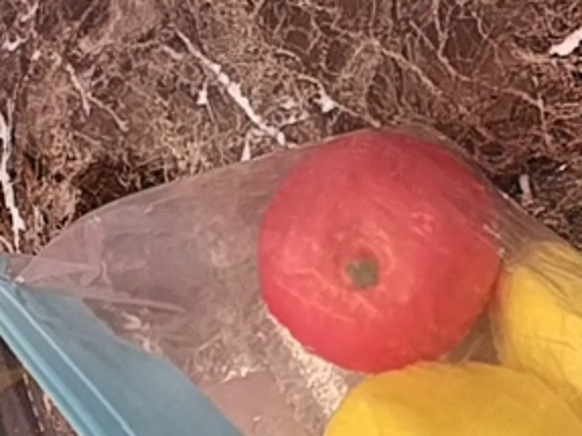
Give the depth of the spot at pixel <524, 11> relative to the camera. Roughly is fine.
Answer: Maybe 25 centimeters.
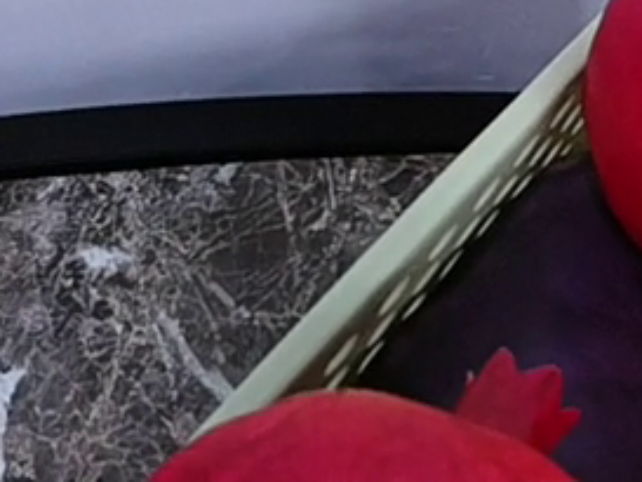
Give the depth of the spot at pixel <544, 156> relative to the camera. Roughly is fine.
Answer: Maybe 18 centimeters.
